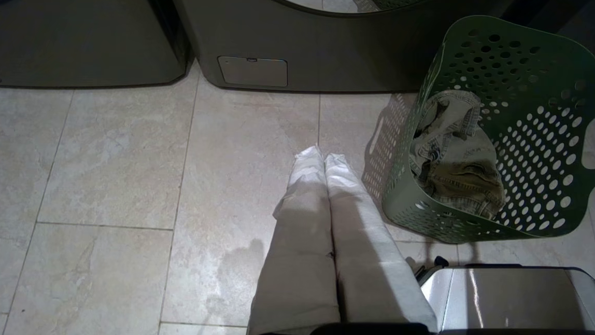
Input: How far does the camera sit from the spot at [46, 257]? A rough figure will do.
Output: 794 mm
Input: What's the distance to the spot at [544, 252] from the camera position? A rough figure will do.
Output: 779 mm
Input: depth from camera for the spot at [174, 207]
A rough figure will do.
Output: 828 mm
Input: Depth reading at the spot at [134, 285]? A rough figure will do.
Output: 776 mm
